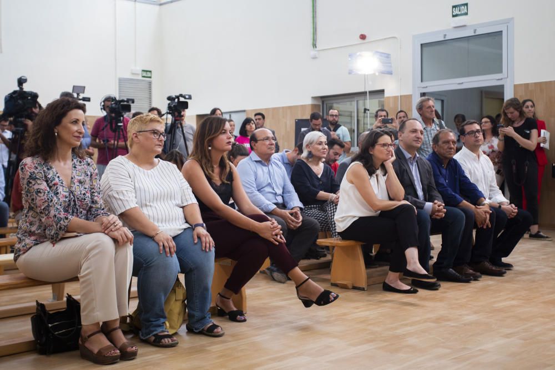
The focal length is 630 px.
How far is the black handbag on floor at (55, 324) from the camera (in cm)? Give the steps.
Opposite edges: (67, 294), (67, 352)
Physical size ≈ 24.2 cm
Apparent size = 352 − 294 = 58 px
Depth = focal length × physical size / apparent size = 630 × 24.2 / 58 = 262.9 cm
